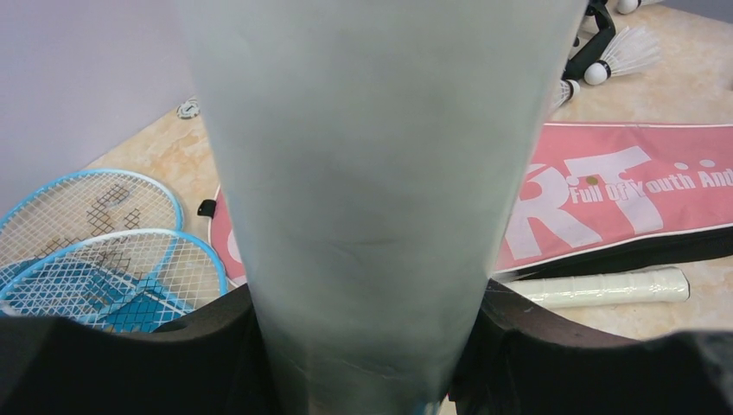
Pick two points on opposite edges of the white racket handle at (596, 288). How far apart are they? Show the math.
Actual span ≈ 2.6 cm
Edges: (596, 275), (598, 305)
Span in pixels = √((598 − 596)² + (305 − 275)²) = 30 px
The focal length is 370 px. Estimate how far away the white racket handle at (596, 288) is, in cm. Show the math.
Depth = focal length × actual span / span in pixels = 370 × 2.6 / 30 = 32.1 cm
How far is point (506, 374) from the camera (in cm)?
7.1
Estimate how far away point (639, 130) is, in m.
0.416
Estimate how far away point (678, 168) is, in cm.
36.9
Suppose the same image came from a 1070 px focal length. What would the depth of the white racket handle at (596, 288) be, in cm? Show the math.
Depth = focal length × actual span / span in pixels = 1070 × 2.6 / 30 = 92.7 cm
